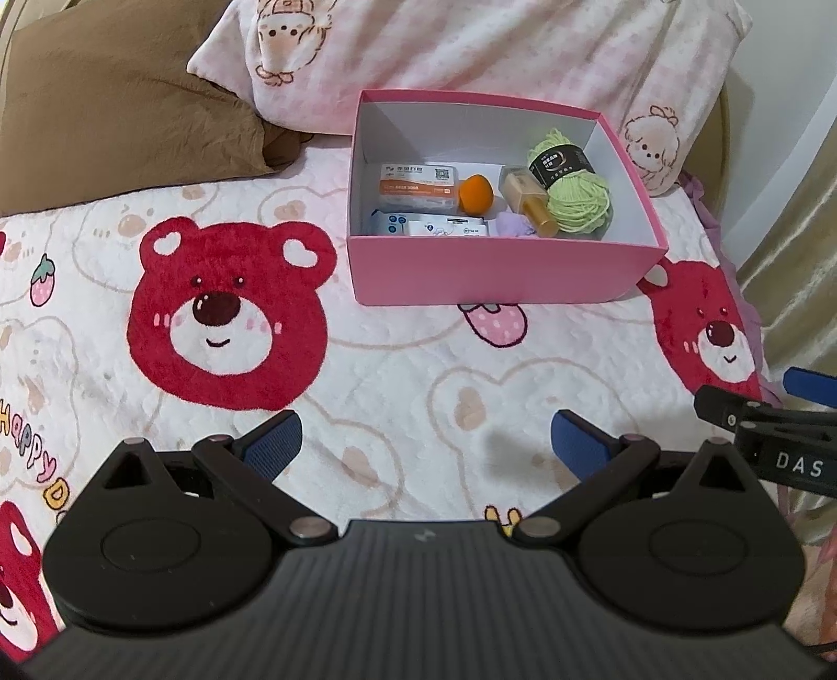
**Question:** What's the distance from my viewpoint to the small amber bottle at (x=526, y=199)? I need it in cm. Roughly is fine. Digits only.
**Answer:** 39

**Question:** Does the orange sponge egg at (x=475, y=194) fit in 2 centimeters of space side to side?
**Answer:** no

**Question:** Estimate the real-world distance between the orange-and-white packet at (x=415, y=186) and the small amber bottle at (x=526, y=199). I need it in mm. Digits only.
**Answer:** 117

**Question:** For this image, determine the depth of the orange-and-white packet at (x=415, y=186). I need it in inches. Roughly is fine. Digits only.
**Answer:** 16

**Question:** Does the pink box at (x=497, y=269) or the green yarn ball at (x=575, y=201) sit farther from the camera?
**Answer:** green yarn ball

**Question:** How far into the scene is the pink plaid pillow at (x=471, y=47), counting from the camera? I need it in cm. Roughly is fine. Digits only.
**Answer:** 35

